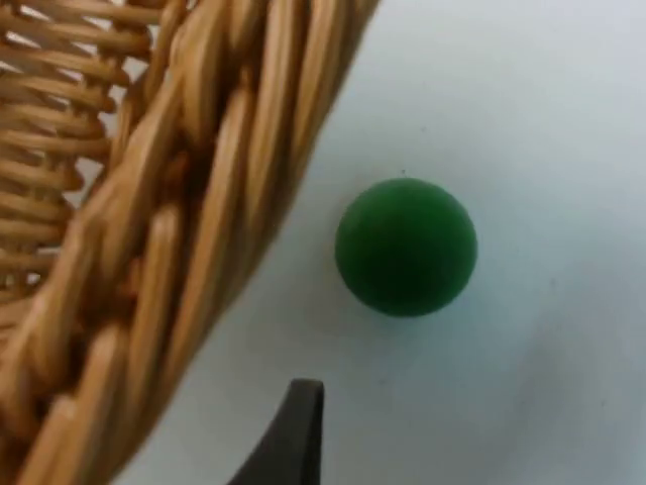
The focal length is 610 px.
Can you tell how far the spot at <536, 153> is from the camera?
Answer: 0.229 m.
Could you estimate how far the spot at <449, 150> is from the camera?
Answer: 0.228 m.
depth of the spot at <421, 76>
Answer: 0.234 m.
